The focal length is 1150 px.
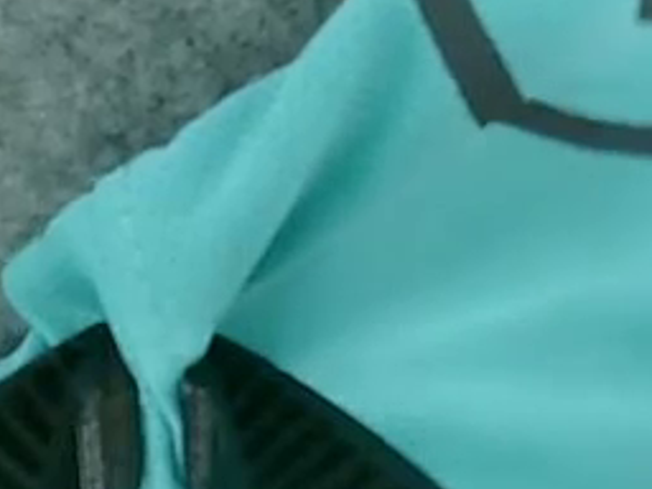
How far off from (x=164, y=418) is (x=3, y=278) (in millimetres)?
26

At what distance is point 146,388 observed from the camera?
0.124m

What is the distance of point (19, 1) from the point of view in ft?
0.395

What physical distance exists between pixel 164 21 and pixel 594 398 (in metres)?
0.064

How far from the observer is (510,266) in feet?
0.425

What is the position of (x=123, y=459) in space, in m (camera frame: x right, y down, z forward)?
(-0.021, 0.022, 0.120)

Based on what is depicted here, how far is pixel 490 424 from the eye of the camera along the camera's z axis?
13.7cm

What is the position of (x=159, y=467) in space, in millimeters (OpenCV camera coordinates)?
(-18, 24, 127)

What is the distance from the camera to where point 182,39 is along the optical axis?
124mm

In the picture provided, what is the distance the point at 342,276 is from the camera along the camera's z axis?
0.429 ft

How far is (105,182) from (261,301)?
0.073 ft

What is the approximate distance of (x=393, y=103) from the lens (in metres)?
0.122

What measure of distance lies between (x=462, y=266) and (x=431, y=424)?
0.020m

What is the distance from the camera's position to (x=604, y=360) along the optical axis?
0.133m

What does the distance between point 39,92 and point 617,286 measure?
6.7cm

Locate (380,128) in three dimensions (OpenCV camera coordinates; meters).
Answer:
(0.006, -0.012, 0.123)

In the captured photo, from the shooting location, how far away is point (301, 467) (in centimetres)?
10.8

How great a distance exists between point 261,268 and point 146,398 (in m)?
0.019
